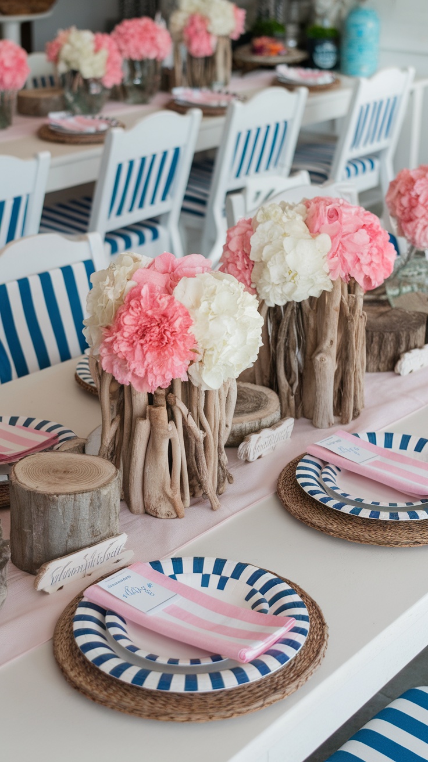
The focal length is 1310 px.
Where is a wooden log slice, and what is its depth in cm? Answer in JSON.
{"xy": [60, 505], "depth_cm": 165.3}
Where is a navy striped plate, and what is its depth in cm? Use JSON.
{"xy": [208, 666], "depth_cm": 152.5}
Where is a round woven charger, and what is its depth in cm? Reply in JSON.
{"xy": [188, 701], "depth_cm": 147.1}
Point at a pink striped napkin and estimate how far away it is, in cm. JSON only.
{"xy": [188, 613], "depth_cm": 160.0}
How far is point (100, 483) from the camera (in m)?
1.69
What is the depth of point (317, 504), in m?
1.87
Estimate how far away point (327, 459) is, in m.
1.95
